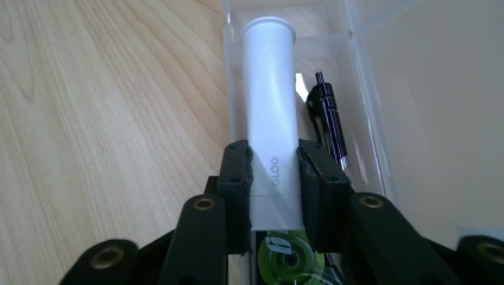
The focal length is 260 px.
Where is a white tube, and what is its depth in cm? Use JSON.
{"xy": [268, 35], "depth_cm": 11.6}
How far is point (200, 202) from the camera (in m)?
0.071
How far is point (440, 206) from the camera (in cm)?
13.9
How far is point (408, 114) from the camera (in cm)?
15.2
